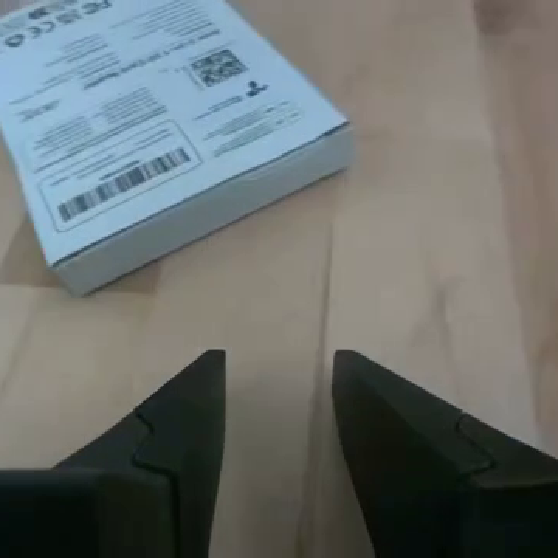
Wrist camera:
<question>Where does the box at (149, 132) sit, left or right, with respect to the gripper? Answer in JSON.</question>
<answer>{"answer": "left"}</answer>
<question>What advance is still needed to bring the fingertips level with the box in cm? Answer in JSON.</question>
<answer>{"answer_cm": 4.2}</answer>
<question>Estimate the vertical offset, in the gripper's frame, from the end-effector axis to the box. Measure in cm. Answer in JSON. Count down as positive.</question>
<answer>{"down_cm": -4.6}</answer>
